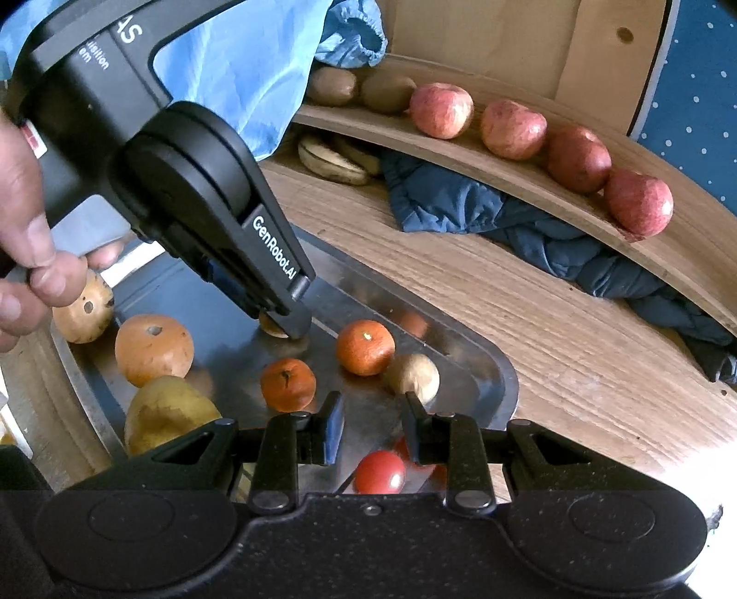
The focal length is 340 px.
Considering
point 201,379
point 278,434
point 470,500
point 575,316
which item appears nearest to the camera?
point 470,500

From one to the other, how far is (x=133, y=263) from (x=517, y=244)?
0.34 metres

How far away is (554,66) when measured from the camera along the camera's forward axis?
253 millimetres

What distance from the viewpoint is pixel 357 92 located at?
0.33 m

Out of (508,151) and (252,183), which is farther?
(508,151)

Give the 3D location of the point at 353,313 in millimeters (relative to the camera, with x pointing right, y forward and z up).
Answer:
(-14, 231, 2)

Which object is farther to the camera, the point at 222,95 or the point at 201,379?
the point at 222,95

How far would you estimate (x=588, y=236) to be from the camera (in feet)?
0.86

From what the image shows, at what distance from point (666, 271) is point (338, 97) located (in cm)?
37.4

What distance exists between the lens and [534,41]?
24.6cm

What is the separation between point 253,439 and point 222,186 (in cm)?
7.0

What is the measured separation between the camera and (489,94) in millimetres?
297

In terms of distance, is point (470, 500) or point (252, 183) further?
point (252, 183)

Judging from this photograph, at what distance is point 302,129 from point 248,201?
33.2cm

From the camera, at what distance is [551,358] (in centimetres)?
22.6

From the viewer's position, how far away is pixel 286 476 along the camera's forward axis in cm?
6.4

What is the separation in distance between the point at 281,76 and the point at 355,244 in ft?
0.66

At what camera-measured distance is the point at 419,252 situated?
0.937 ft

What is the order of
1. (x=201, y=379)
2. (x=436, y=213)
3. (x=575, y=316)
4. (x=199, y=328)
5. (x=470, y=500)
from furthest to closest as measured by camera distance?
(x=436, y=213) → (x=575, y=316) → (x=199, y=328) → (x=201, y=379) → (x=470, y=500)

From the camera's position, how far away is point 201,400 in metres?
0.14

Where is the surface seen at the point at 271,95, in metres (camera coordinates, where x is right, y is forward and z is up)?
(-0.107, 0.295, 0.233)

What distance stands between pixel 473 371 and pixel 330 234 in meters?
0.17

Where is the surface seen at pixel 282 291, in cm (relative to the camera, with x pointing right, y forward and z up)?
(-3.3, 12.1, 0.9)
